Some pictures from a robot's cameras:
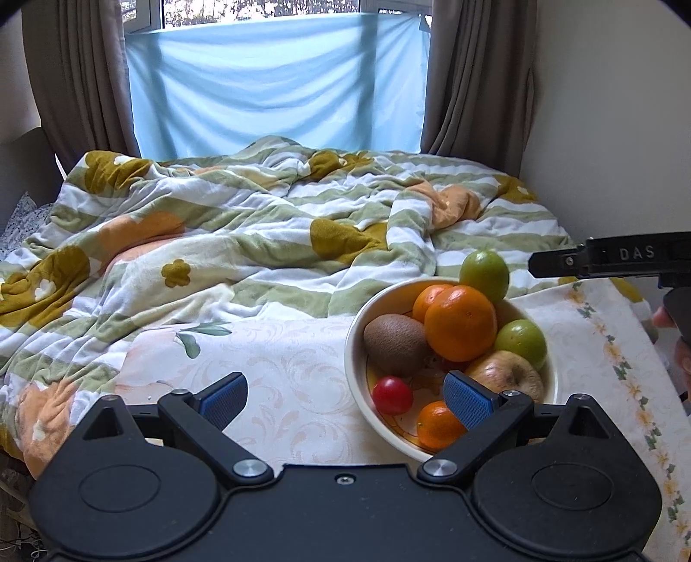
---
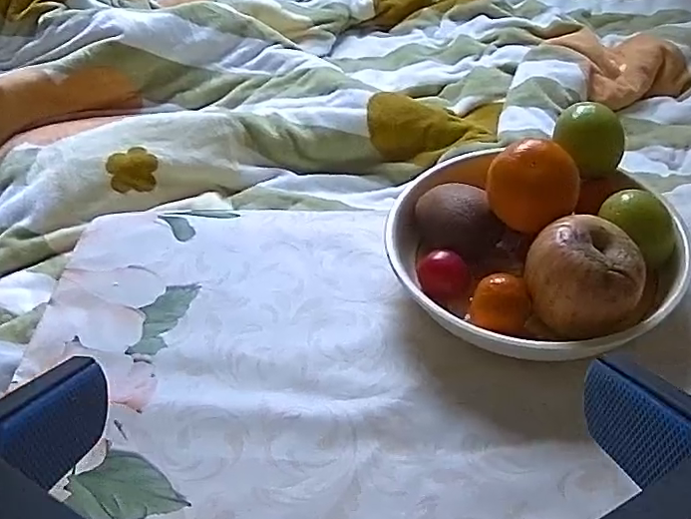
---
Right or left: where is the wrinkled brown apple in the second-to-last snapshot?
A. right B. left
A
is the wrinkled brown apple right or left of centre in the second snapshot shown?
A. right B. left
A
